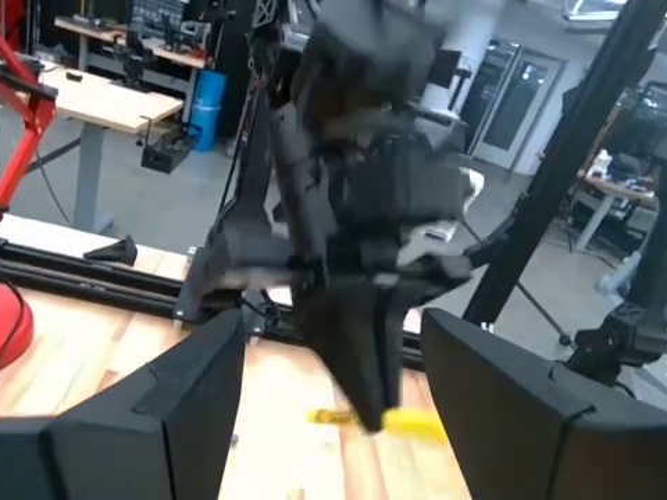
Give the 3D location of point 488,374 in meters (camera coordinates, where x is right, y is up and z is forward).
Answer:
(0.026, -0.021, 0.079)

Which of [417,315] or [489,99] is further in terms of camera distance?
[489,99]

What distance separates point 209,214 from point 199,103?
1.300 m

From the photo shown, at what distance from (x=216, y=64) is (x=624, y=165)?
13.772 feet

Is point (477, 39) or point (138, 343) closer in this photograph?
point (138, 343)

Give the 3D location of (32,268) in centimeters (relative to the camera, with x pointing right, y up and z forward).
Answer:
(-41.3, -2.6, 58.1)

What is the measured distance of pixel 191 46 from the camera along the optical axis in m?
3.777

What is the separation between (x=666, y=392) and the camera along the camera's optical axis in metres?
2.630

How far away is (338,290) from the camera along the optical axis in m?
0.236

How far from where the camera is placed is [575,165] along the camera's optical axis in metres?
0.565

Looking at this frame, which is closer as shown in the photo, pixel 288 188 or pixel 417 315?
pixel 288 188

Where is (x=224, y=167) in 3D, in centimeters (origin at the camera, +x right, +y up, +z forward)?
(-96.1, 72.5, 388.7)

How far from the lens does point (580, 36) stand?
5.065 m

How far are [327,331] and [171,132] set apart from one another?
6.715 ft

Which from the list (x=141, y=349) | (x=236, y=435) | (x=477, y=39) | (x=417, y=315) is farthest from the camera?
(x=477, y=39)

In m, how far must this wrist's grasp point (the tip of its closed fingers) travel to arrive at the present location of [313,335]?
0.156

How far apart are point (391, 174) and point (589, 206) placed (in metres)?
5.282

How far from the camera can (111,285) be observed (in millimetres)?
608

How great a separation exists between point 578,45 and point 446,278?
5882mm

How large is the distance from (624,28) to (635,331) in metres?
0.426

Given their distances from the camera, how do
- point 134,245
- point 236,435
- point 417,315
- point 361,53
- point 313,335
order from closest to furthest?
1. point 361,53
2. point 313,335
3. point 236,435
4. point 134,245
5. point 417,315

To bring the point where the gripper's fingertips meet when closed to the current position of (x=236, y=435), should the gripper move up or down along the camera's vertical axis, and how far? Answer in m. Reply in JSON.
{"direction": "down", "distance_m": 0.178}

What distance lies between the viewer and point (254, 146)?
546 millimetres

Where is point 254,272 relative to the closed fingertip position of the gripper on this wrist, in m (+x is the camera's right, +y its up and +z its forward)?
(-0.038, 0.009, 0.099)

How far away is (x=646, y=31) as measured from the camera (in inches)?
19.96

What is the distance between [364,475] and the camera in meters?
0.485

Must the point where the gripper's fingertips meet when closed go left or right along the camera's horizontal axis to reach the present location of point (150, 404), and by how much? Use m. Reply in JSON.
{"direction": "left", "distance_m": 0.026}
